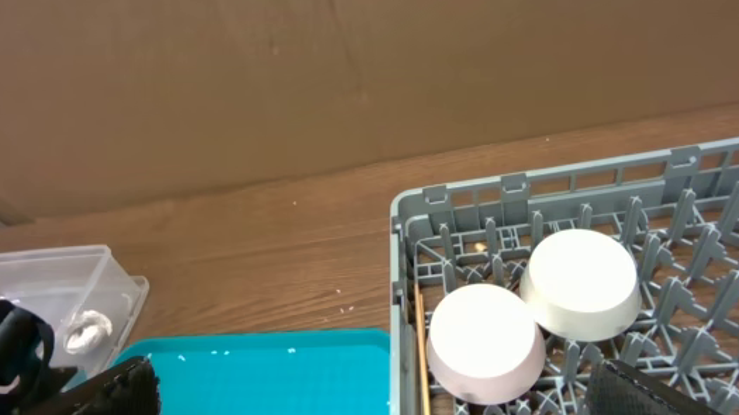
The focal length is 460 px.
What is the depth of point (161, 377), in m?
0.601
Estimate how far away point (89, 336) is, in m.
0.611
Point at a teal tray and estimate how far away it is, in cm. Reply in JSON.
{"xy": [282, 393], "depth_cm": 54.2}
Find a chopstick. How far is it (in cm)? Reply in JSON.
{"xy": [420, 300], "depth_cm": 55.8}
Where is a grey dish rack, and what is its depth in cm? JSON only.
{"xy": [710, 206], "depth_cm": 54.9}
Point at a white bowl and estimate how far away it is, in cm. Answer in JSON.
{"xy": [484, 339], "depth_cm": 42.4}
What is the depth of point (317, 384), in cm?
53.7
